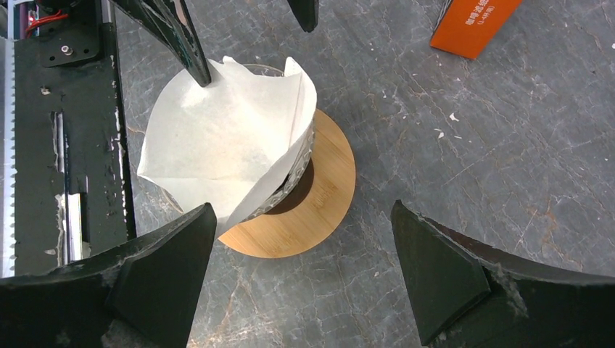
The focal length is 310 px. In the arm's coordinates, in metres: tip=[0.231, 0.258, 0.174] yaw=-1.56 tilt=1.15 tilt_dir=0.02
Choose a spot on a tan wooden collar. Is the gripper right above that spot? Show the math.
Tan wooden collar: at (319, 203)
Going straight down, the gripper lands at: (306, 226)
Error right in the picture ≈ 0.010 m
Error up in the picture ≈ 0.016 m
Picture right, in the arm's axes = (cos(yaw), sin(yaw)) = (cos(-1.56), sin(-1.56)) = (0.011, -1.000)
Picture up, in the arm's axes = (-sin(yaw), cos(yaw)) = (1.000, 0.011)
Move = error right × picture right + error up × picture up = 0.010 × (0.011, -1.000) + 0.016 × (1.000, 0.011) = (0.016, -0.010) m
Target = tip + move = (0.231, 0.258) + (0.016, -0.010) = (0.247, 0.248) m
Length of the move = √(0.016² + (-0.010)²) = 0.019 m
Lined up (within 0.02 m)? 0.019 < 0.02, so yes
